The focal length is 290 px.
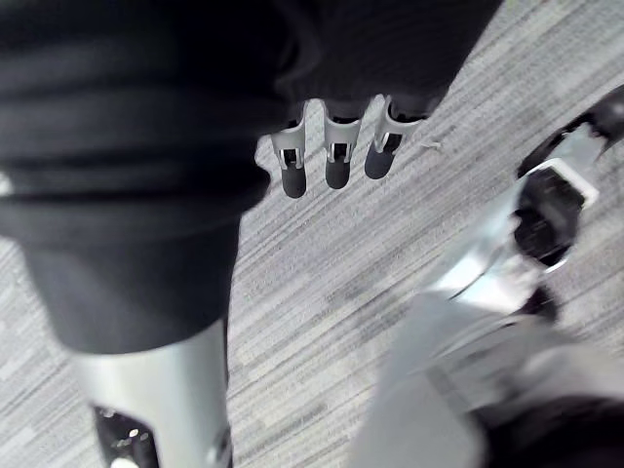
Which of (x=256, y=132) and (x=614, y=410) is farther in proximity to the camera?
(x=614, y=410)

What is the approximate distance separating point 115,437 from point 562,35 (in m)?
0.723

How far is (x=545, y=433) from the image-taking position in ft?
0.353

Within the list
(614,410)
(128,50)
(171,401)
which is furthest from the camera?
(614,410)

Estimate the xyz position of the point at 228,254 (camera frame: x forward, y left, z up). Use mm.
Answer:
(64, 16, -2)

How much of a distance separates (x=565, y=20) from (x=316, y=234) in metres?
0.538

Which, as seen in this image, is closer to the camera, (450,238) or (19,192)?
(19,192)

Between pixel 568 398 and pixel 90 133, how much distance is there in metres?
0.168

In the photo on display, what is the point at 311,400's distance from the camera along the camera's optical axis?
0.581 metres

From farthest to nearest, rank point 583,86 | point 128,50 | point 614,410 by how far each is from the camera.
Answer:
point 583,86 → point 614,410 → point 128,50

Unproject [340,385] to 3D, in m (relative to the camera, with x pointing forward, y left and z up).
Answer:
(0.563, -0.071, -0.267)

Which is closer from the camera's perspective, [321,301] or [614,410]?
[614,410]

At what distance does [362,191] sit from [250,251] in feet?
0.835

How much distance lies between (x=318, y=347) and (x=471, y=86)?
0.540 metres

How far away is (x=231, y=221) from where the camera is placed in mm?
60

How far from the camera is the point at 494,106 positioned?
0.498 m

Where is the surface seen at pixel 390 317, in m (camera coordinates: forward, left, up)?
(0.534, -0.156, -0.131)

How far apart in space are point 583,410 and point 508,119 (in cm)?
52.4

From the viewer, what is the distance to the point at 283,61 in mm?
56

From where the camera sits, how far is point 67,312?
0.057 m

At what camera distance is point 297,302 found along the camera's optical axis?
583mm

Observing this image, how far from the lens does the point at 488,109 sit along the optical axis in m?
0.500

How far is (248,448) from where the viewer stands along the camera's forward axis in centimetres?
62.0
